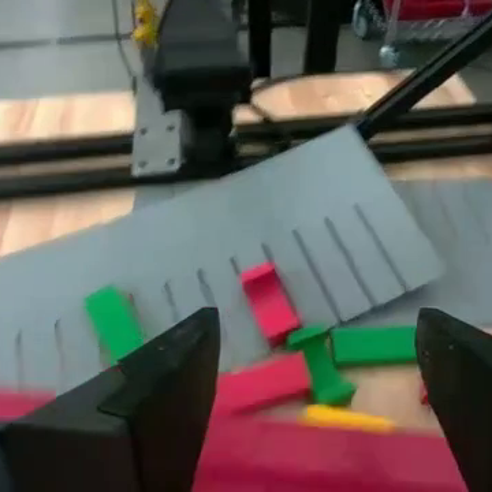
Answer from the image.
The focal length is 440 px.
Tell me the gap between the fingertips and the small green block @ (316, 330). I need it in cm. Digits only. 26.3
Tell me the gap between the fingertips and the shorter red block @ (272, 383). I need it in cm. Digits only. 24.1
